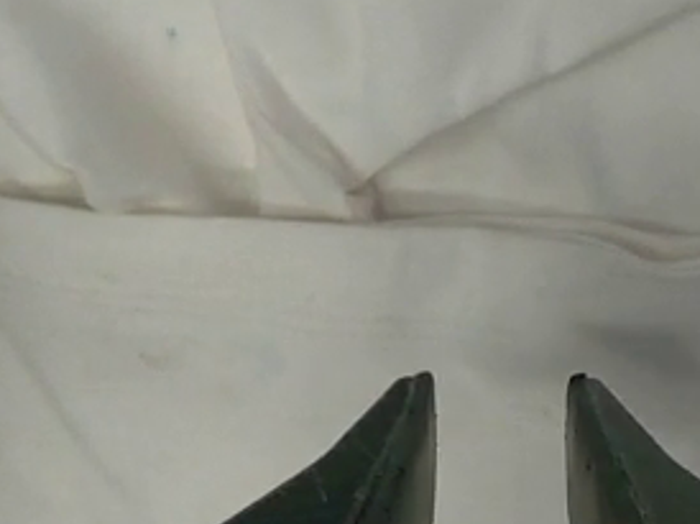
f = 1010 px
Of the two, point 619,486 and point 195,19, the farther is point 195,19.
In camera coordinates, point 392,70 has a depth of 172 mm.
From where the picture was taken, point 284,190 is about 193 mm away.
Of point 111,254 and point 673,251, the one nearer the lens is point 673,251.
